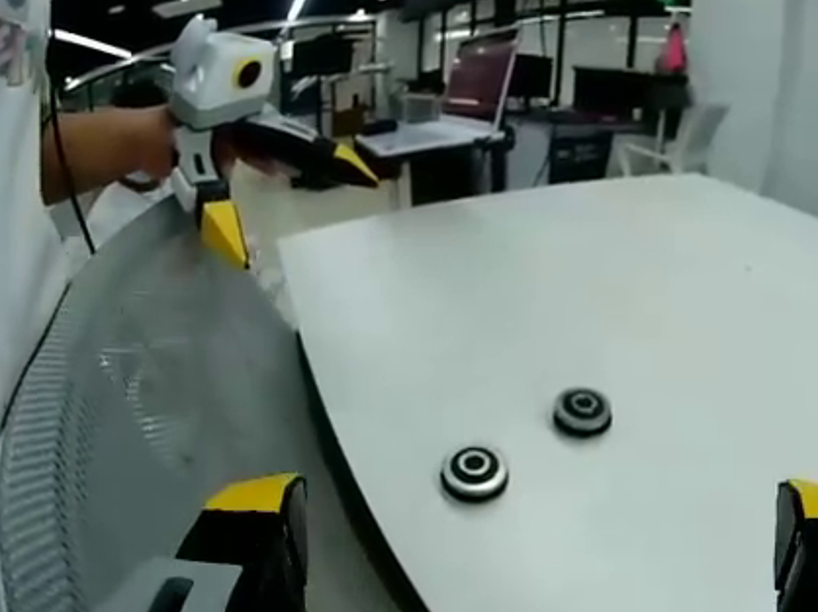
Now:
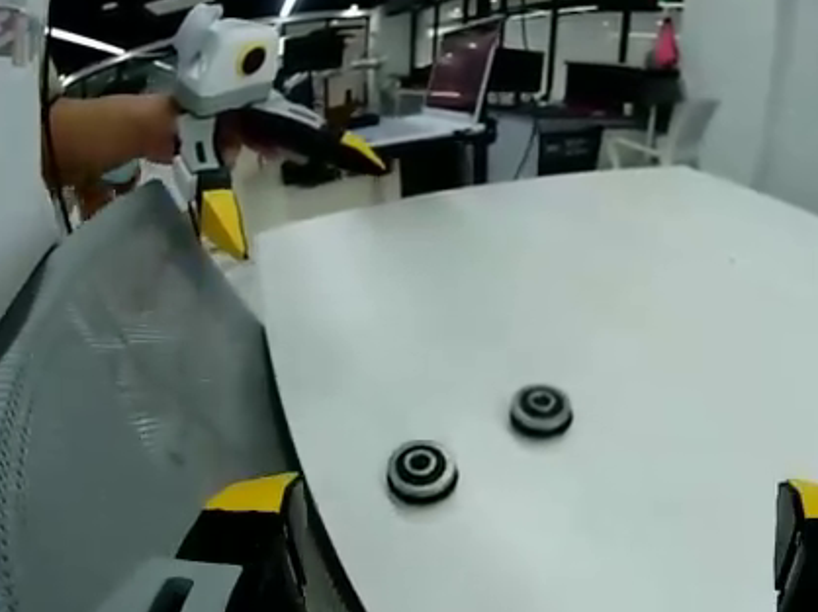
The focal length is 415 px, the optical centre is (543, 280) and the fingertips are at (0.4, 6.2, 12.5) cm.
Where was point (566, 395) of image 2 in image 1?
[606, 398]
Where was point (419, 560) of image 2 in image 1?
[476, 557]
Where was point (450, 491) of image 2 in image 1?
[502, 490]
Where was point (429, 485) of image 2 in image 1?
[483, 485]
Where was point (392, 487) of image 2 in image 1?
[447, 487]
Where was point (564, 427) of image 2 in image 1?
[604, 428]
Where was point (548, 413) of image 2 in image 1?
[590, 414]
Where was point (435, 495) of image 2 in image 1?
[488, 494]
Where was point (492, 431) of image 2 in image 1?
[538, 432]
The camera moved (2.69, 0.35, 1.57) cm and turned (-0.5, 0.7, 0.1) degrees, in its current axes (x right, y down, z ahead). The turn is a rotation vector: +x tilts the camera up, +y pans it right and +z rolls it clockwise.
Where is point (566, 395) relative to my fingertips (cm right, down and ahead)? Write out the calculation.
Match in image 1: (606, 398)
Lens distortion: small
Corrected for the turn = (606, 398) rotated by (0.5, -0.7, -0.1) degrees = (601, 394)
Shift in x = 601 - 566 = 35 px
Pixels from centre = 601 - 543 = 58 px
Depth = (focal length * move right - pixels from centre * move ahead) / shift = (415 * 2.69 - 58 * 1.57) / 35 = (1116.35 - 91.06) / 35 = 1025.29 / 35 = 29.3 cm
Right of the camera: about 1.7 cm
Down from the camera: about 8.4 cm
Offset = (right, down, depth) - fingertips = (1.7, 8.4, 29.3) - (0.4, 6.2, 12.5) = (1.3, 2.2, 16.8) cm
Between the fingers? no
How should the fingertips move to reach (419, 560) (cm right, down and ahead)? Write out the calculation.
Match in image 1: (476, 557)
Lens distortion: too large to triangulate
Depth: about 18.4 cm
Right of the camera: about -6.8 cm
Down from the camera: about 15.5 cm
Offset = (right, down, depth) - fingertips = (-6.8, 15.5, 18.4) - (0.4, 6.2, 12.5) = (-7.2, 9.3, 5.9) cm
Between the fingers? no
